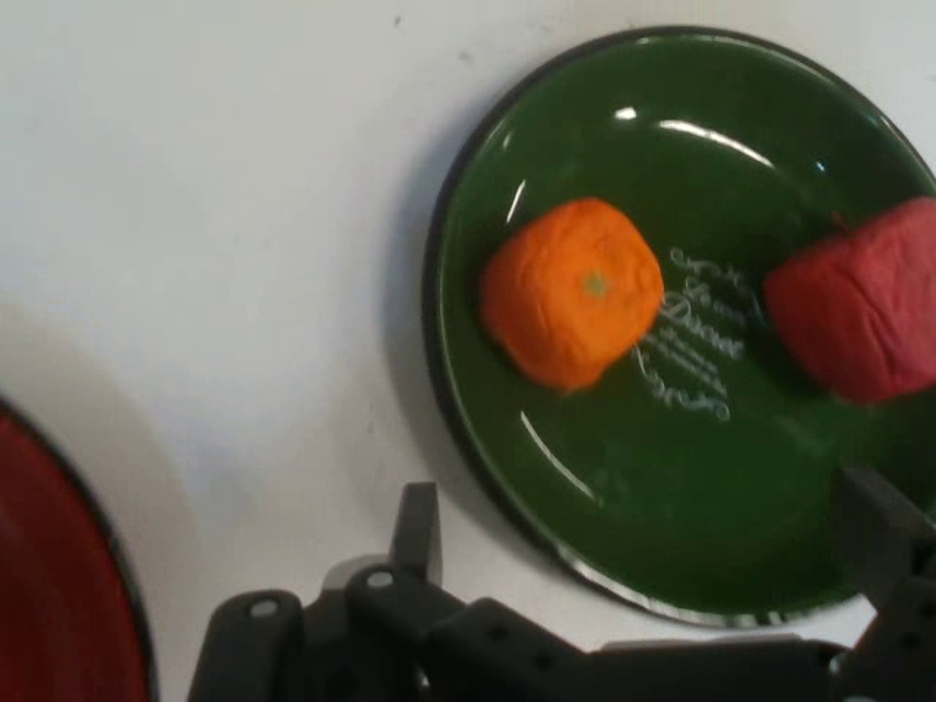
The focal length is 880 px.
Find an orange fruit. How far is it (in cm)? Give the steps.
Location: (571, 293)
Edge pixels: (507, 353), (638, 229)
Apparent span = sqrt((638 - 507)^2 + (353 - 229)^2) = 180 px
Actual span: about 6.4 cm
Distance = focal length * actual span / apparent span = 880 * 6.4 / 180 = 31.3 cm
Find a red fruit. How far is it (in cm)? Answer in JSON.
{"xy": [859, 302], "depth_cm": 31.3}
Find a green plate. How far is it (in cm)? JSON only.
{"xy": [613, 496], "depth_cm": 33.4}
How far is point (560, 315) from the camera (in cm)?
29.9
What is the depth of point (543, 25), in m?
0.370
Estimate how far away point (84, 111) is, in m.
0.319
